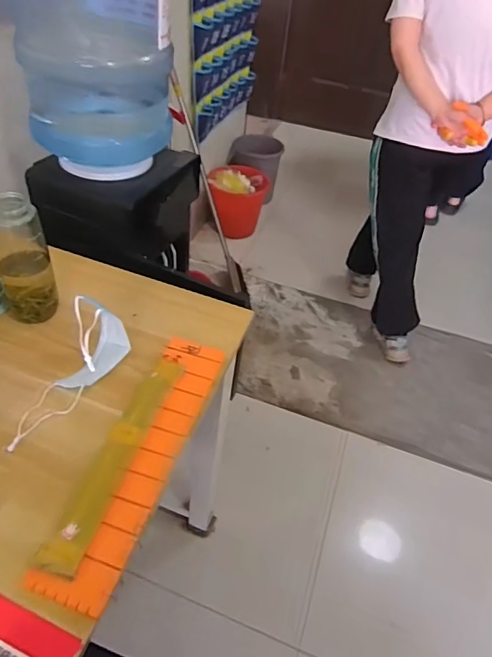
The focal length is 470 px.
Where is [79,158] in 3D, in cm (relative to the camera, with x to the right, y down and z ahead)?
(-32.7, -33.3, 89.5)

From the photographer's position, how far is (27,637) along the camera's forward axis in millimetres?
430

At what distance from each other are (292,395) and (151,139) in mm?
949

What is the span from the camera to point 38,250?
636mm

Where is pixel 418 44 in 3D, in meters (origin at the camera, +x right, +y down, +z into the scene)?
(0.438, -0.723, 1.178)

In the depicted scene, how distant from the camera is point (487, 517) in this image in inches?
50.02

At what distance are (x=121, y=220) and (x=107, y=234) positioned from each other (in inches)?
1.41

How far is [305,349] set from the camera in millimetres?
1739

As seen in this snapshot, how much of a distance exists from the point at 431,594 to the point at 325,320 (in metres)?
0.94

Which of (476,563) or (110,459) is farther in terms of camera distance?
(476,563)

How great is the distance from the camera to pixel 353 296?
77.17 inches

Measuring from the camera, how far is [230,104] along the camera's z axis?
2051mm

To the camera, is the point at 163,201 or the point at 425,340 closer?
the point at 163,201

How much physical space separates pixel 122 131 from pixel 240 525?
99.4cm

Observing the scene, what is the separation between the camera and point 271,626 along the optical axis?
1.09 m

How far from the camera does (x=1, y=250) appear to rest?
2.060 ft

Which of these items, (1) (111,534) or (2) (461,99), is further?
(2) (461,99)

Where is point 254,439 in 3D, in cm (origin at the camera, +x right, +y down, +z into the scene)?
(2.6, 33.7, 145.6)

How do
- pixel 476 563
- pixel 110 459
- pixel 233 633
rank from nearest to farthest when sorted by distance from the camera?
pixel 110 459, pixel 233 633, pixel 476 563

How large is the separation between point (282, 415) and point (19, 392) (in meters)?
1.02

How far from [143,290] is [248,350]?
3.247 feet

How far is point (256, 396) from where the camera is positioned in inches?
61.27

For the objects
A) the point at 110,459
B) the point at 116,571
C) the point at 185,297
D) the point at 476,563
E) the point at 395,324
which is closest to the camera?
the point at 116,571
